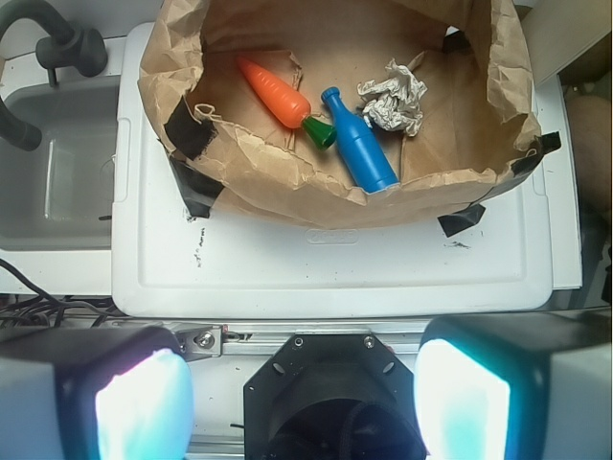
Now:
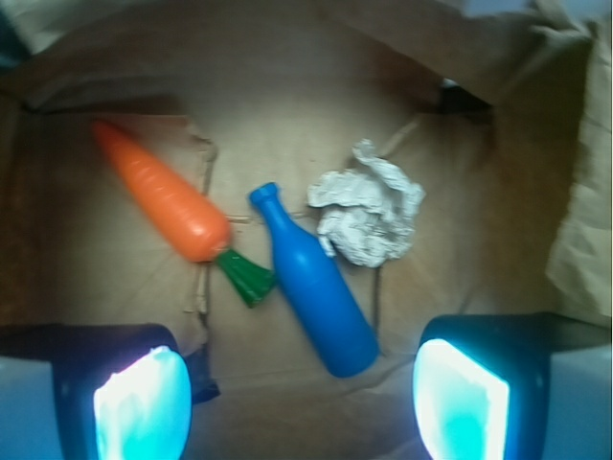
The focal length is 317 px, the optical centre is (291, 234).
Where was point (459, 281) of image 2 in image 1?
[460, 160]
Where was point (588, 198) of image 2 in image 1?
[495, 50]
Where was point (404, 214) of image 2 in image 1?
[413, 96]
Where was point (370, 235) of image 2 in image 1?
[393, 111]
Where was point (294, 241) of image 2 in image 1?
[347, 118]
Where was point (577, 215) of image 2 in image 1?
[491, 60]
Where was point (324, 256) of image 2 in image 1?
[365, 126]
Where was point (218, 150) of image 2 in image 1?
[304, 75]
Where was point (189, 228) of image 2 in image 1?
[288, 104]
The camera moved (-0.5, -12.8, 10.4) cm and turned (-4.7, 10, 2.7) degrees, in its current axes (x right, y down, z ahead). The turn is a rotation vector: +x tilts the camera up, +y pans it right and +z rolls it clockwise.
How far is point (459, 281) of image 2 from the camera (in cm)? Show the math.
Same point in image 1: (460, 160)
Lens distortion: small
With the camera's turn undone = (460, 160) rotated by (4.7, -10, -2.7) degrees = (393, 132)
Parallax in y = 132 - 281 = -149 px
Pixels from centre = 132 - 234 = -102 px
Depth = (focal length × move down - pixels from centre × move ahead) / parallax = (317 × (-12.8) - (-102) × 10.4) / (-149) = (-4057.6 - (-1060.8)) / (-149) = -2996.8 / (-149) = 20.1 cm
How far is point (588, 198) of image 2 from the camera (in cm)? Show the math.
Same point in image 1: (495, 50)
Lens distortion: too large to triangulate
Estimated depth ≈ 9.4 cm
